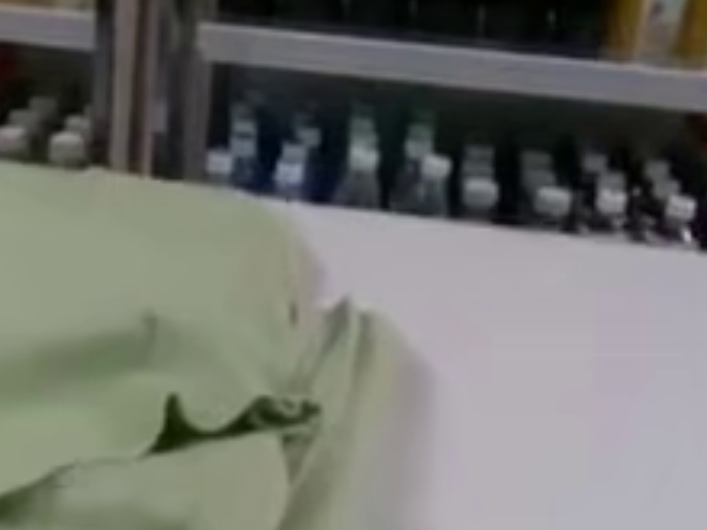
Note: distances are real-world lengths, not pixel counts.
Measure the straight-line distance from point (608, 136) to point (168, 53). Close to 608 millimeters.
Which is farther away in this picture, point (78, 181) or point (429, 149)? point (429, 149)
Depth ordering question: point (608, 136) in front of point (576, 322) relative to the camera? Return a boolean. False
